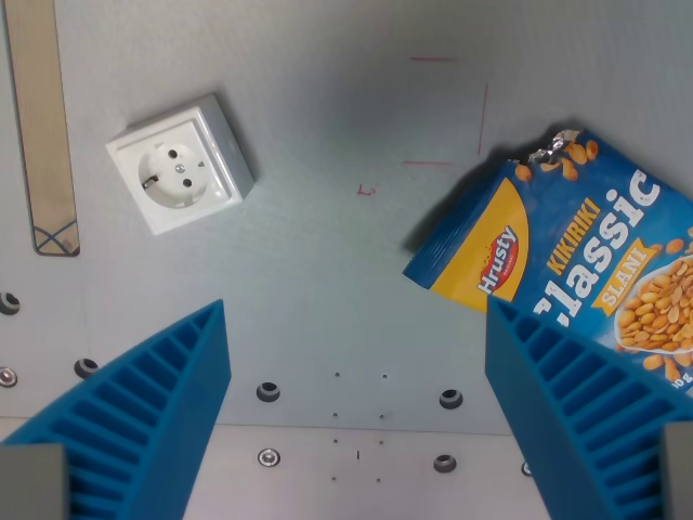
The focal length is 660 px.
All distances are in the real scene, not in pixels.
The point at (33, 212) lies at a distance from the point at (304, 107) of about 19.8 cm.
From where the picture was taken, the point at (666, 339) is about 44.3 cm away.
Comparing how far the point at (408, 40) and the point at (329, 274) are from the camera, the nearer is the point at (408, 40).
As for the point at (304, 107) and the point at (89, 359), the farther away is the point at (89, 359).
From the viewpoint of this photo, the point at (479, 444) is 53.4 cm away.
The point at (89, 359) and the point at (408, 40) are 32.3 cm apart.
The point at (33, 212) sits 44.8 cm from the camera.
